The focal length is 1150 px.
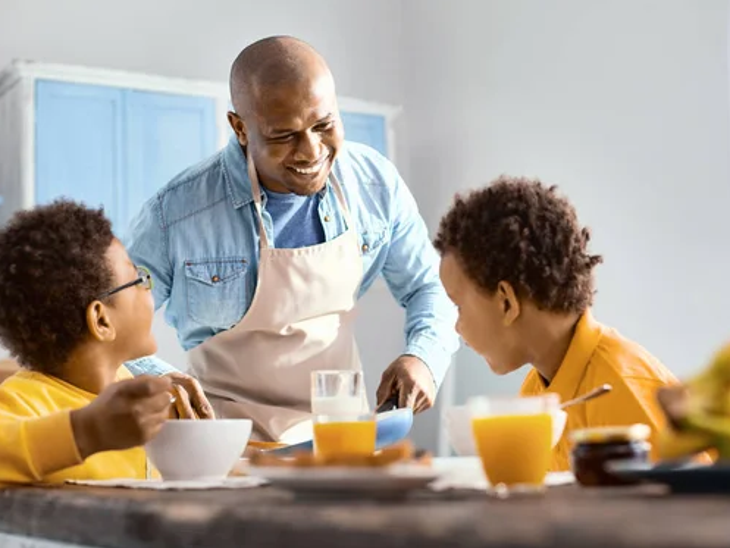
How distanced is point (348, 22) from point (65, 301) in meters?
4.68

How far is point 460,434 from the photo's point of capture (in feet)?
5.37

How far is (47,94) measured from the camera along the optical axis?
15.2 feet

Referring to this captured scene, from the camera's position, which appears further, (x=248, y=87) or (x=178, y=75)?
(x=178, y=75)

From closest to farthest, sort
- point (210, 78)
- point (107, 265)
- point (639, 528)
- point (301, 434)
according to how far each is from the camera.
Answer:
point (639, 528) < point (107, 265) < point (301, 434) < point (210, 78)

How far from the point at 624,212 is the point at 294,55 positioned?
2832mm

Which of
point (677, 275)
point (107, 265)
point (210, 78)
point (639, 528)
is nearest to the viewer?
point (639, 528)

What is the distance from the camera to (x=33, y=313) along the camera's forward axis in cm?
166

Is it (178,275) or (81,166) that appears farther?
(81,166)

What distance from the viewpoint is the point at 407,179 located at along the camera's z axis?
20.3 ft

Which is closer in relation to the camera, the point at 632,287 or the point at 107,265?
the point at 107,265

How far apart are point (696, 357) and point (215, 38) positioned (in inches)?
109

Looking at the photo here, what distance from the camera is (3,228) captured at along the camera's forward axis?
67.4 inches

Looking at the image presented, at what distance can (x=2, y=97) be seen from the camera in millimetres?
4767

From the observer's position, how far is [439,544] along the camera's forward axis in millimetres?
719

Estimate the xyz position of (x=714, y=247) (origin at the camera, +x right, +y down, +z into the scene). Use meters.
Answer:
(1.37, -0.10, 4.52)

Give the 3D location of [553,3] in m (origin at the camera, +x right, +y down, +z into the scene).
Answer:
(0.88, -1.27, 5.40)

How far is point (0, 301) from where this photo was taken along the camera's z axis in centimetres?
167

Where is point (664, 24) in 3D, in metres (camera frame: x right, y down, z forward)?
(1.25, -1.04, 4.79)

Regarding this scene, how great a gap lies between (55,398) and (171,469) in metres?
0.31

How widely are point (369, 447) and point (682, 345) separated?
3.47 metres

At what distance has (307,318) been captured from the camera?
8.47ft

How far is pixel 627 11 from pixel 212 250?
10.0ft
